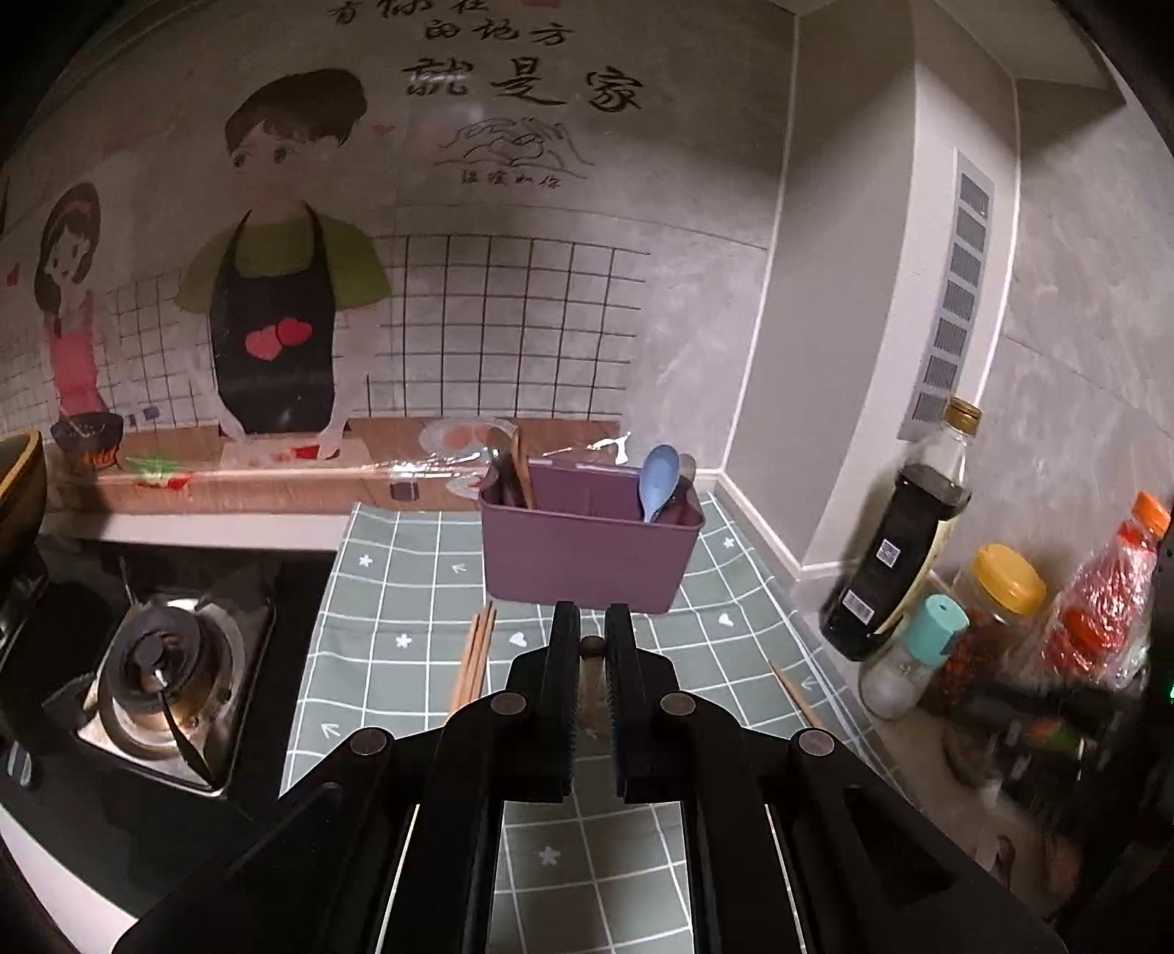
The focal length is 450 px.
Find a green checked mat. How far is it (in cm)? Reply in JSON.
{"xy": [397, 588], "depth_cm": 40.2}
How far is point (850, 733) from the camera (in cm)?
30.0
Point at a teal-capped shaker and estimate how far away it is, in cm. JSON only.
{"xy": [918, 654], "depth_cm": 28.5}
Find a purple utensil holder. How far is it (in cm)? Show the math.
Position in the image: (588, 551)
Edge pixels: (481, 523), (695, 543)
Apparent size = sqrt((695 - 481)^2 + (543 - 523)^2) = 215 px
Real size: about 18.1 cm
Depth = focal length * real size / apparent size = 450 * 18.1 / 215 = 37.9 cm
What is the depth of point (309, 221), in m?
0.319
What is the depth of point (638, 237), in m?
0.404
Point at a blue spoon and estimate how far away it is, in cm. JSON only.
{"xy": [657, 481], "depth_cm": 40.7}
